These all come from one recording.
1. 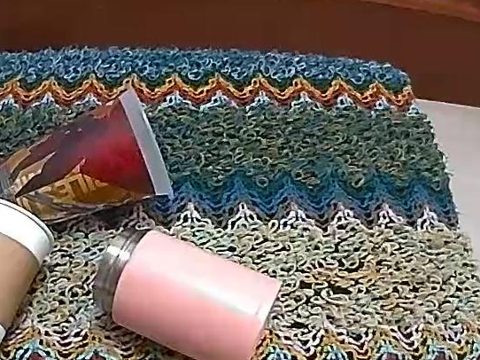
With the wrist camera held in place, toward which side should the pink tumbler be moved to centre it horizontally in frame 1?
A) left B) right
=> B
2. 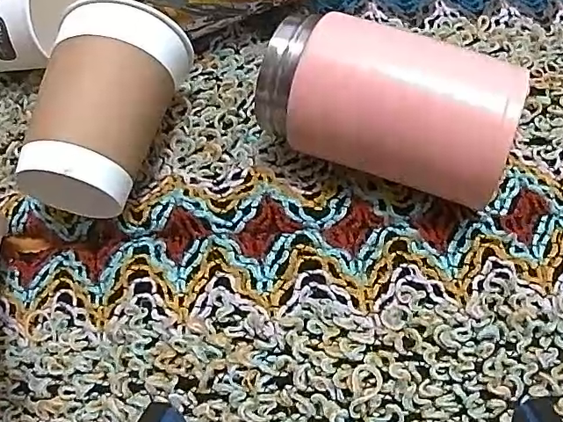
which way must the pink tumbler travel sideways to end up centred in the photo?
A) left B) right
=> A
